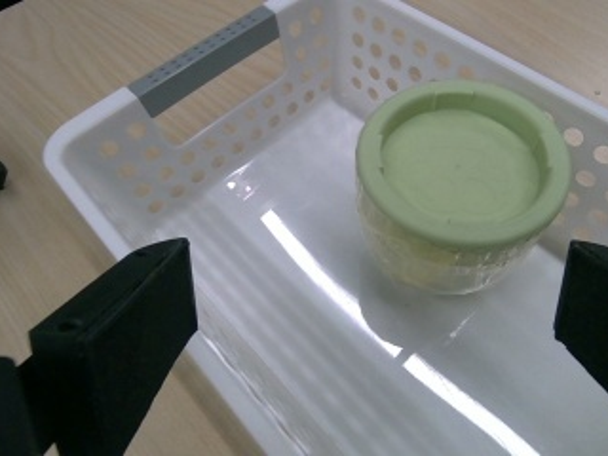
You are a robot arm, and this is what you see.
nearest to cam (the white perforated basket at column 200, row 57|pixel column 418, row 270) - Pixel column 418, row 270
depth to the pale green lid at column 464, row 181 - 15 centimeters
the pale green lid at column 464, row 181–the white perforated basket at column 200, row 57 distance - 13 centimeters
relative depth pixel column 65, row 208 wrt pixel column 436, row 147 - 9 centimeters
